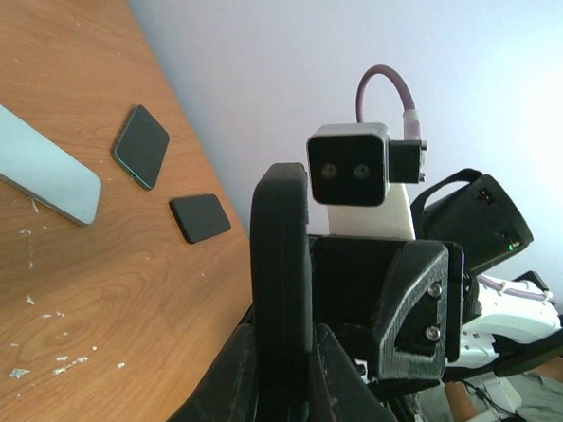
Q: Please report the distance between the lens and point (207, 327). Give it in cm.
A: Around 47.8 cm.
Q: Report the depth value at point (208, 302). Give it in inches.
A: Depth: 19.9 in.
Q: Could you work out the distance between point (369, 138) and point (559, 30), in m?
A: Roughly 0.642 m.
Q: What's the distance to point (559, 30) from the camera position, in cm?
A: It's 61.0 cm away.
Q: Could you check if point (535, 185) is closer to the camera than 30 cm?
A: No.
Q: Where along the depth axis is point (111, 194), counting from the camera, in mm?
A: Maybe 421 mm.
